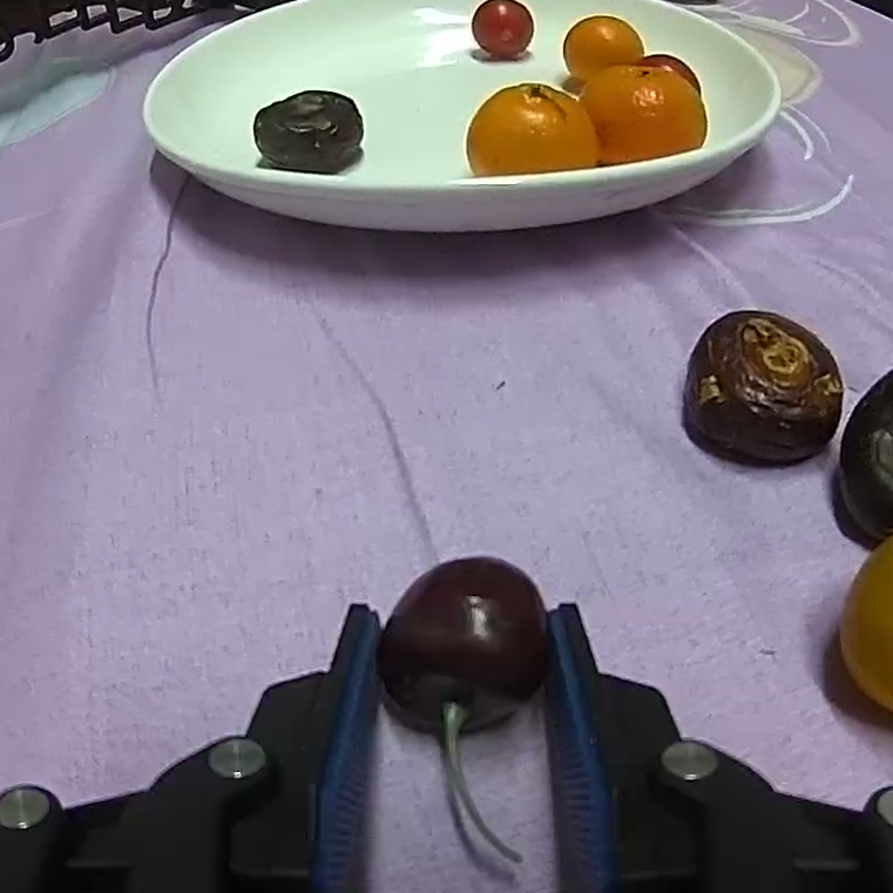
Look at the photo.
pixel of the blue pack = not in the image
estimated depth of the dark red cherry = 4.1 inches
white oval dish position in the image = (x=343, y=48)
